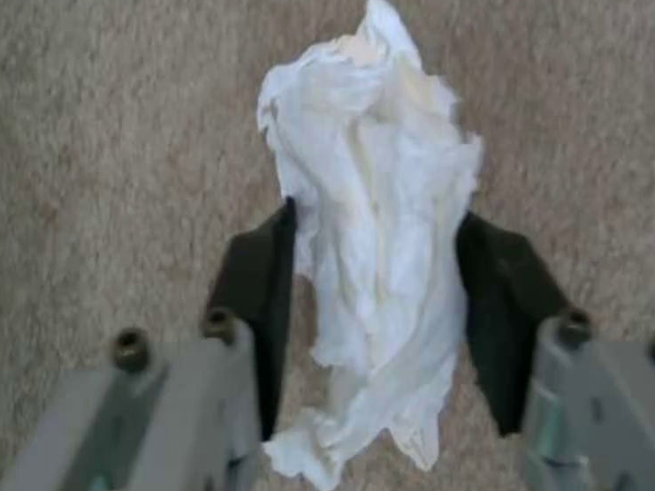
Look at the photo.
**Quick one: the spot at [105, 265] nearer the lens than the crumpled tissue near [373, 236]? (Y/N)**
N

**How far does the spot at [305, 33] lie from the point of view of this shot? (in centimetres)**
13.6 cm

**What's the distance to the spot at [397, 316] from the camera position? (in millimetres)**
115 mm

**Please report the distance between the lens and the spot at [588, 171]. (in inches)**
4.7 in

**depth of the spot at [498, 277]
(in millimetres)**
94 mm

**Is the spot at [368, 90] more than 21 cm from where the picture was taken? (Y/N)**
N

